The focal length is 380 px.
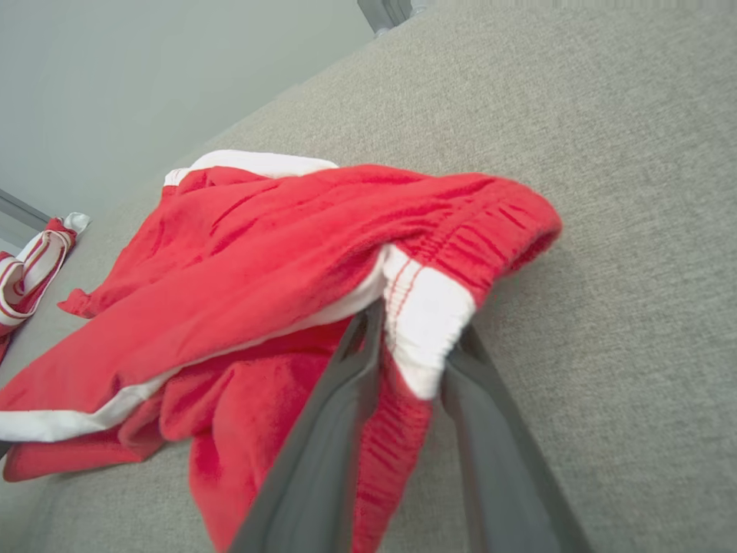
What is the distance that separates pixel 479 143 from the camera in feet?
0.581

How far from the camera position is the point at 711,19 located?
143 millimetres

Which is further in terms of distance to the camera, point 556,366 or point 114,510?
point 114,510

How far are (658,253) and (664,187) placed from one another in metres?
0.026

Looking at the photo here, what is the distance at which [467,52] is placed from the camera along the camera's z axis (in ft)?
0.729

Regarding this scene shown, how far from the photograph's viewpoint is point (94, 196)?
0.966 meters

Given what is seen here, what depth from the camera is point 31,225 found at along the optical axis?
3.214ft

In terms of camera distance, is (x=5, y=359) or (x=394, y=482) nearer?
(x=394, y=482)

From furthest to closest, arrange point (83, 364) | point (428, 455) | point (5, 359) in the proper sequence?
point (5, 359)
point (83, 364)
point (428, 455)

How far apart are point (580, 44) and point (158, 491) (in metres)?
0.298

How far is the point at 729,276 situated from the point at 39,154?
1162 millimetres

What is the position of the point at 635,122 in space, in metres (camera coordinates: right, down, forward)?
(0.104, -0.060, 0.139)

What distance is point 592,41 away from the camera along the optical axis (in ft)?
0.564

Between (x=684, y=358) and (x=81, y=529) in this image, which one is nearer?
(x=684, y=358)

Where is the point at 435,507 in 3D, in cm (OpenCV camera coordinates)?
(2.1, 7.3, 11.8)

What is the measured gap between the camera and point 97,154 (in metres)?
0.865

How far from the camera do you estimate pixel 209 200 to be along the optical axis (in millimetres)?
203

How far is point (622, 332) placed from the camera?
0.110 meters

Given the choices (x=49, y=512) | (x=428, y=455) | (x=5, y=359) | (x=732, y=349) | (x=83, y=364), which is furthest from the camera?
(x=5, y=359)

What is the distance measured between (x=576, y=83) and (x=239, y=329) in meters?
0.175

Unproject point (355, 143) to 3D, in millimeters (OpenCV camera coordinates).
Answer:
(-8, -82, 234)

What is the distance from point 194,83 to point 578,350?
0.828 meters

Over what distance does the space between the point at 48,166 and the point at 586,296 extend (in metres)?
1.141
